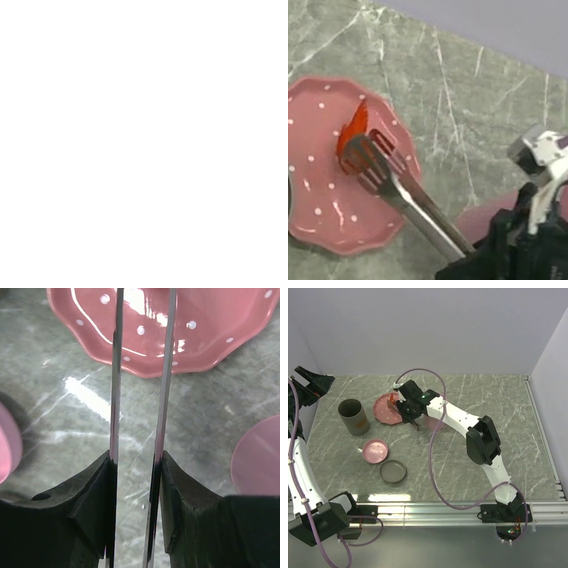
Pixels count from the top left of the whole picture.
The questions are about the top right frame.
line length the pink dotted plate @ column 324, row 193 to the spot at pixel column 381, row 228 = 7.3 centimeters
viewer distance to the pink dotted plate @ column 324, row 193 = 55.7 centimeters
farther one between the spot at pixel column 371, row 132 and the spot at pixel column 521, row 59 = the spot at pixel column 521, row 59
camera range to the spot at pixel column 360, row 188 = 58.6 centimeters
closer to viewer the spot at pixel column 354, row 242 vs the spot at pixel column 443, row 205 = the spot at pixel column 354, row 242
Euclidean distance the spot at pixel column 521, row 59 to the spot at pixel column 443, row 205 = 33.0 centimeters
